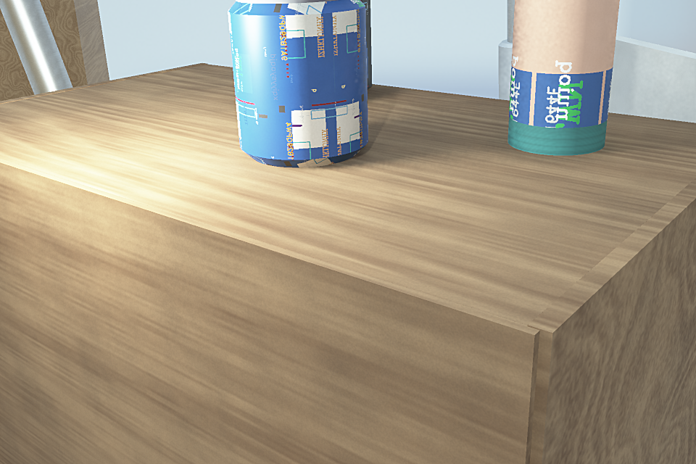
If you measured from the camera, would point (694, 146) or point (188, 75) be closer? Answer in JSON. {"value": "point (694, 146)"}
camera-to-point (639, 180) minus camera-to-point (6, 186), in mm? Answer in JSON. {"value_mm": -69}
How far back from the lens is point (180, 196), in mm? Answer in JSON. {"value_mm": 348}
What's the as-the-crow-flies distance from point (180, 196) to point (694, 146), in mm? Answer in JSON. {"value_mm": 274}
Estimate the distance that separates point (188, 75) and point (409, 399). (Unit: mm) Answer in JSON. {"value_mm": 468}
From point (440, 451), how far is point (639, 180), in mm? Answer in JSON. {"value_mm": 171}
